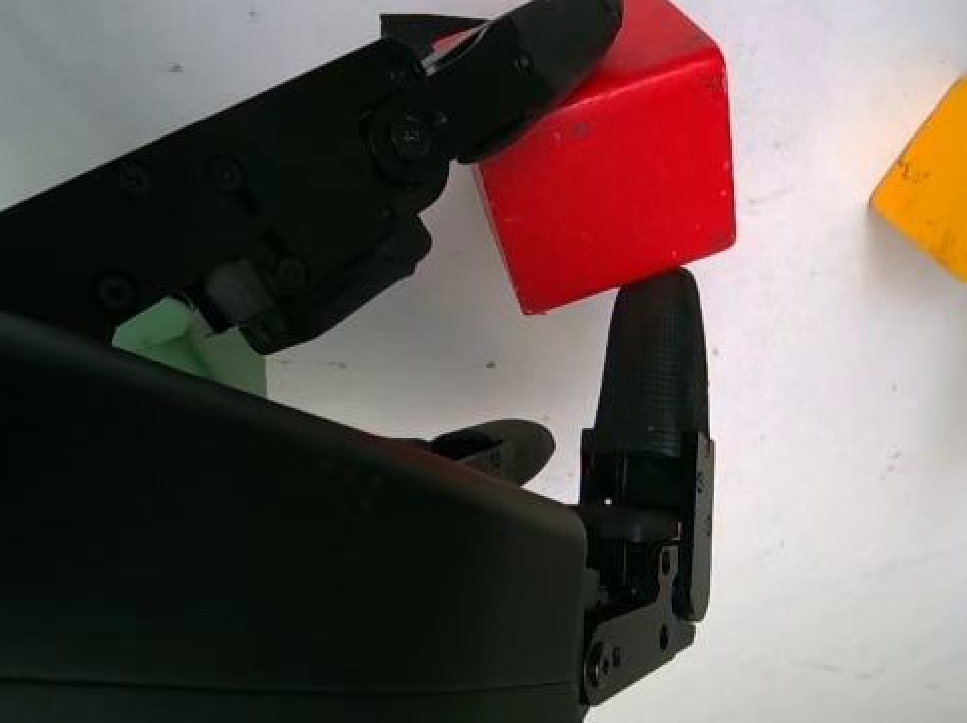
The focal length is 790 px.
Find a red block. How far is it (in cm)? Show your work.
Pixel: (611, 196)
Endpoints: (479, 181), (727, 97)
Size in the image = √((727 − 479)² + (181 − 97)²) = 262 px
Physical size ≈ 5.2 cm
Depth = focal length × physical size / size in the image = 790 × 5.2 / 262 = 15.7 cm
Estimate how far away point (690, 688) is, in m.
0.477
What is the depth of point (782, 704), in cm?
54.2
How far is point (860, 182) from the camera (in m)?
0.248
